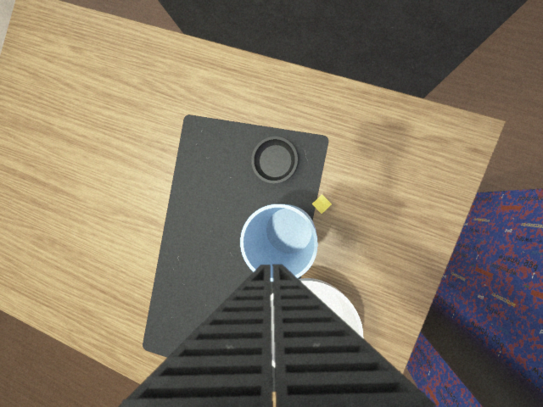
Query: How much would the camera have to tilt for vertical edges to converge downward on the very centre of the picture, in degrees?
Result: 9
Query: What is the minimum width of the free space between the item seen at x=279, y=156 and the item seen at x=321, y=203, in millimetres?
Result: 54
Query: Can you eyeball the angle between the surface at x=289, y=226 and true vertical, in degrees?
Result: 90
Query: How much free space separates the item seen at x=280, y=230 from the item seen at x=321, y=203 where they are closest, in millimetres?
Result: 15
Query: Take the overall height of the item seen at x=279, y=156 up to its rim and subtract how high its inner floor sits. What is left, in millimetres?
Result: 12
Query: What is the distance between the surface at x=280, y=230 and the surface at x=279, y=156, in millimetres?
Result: 119
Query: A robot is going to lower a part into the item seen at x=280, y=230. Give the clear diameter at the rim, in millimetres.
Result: 79
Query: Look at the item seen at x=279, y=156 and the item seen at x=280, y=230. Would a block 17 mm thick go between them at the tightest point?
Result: Yes
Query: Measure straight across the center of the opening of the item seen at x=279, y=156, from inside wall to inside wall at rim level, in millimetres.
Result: 66
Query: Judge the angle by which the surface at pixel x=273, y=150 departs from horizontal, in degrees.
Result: 1
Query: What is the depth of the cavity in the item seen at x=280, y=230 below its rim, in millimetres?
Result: 123
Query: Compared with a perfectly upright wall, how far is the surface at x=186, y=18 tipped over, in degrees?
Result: 0
